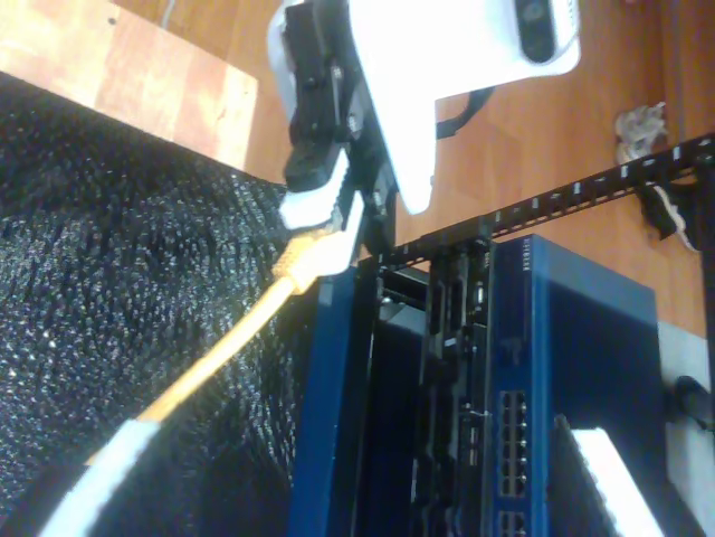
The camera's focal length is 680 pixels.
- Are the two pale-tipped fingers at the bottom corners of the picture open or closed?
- They are open, spread wide apart.
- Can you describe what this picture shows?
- A white and black robotic gripper holds the end of a yellow cable near blue network equipment in a black rack, with a shiny black sheet and a wooden floor around it.
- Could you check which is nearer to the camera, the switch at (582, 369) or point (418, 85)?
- point (418, 85)
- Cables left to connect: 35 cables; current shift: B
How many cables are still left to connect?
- 35 cables
